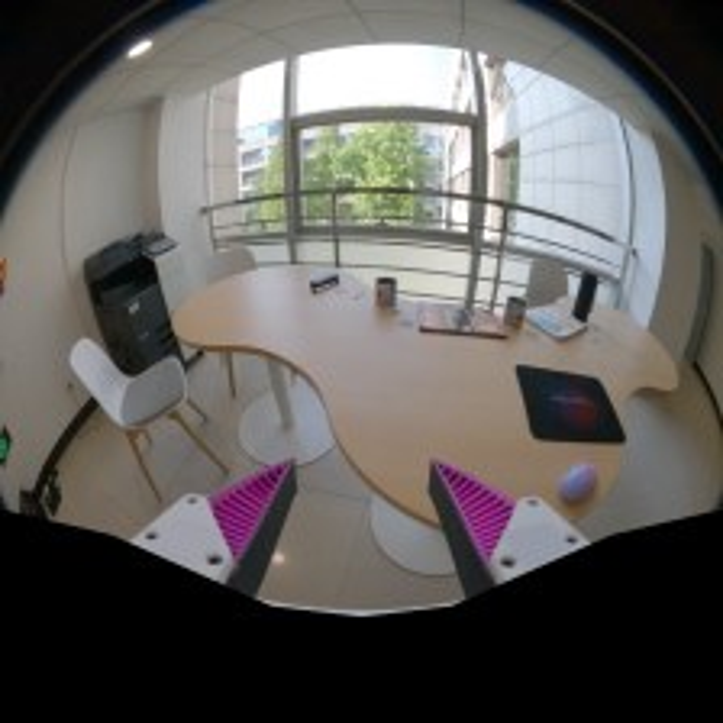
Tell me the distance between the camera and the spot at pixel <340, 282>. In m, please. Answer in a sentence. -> The camera is 1.15 m from the spot at pixel <340, 282>.
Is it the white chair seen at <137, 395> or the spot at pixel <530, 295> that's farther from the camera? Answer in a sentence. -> The spot at pixel <530, 295> is deeper.
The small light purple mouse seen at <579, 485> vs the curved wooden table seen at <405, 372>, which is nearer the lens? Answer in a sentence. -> Pretty sure it's the small light purple mouse.
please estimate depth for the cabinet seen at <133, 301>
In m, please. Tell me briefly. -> Somewhere near 1.28 m.
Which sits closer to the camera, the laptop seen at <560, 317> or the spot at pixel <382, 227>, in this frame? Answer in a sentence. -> That would be the laptop seen at <560, 317>.
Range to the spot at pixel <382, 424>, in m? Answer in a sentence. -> I'd estimate 0.52 m.
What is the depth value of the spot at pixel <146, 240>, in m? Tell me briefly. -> Depth: 1.34 m.
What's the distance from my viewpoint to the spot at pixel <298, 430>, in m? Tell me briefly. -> Estimated at 1.46 m.
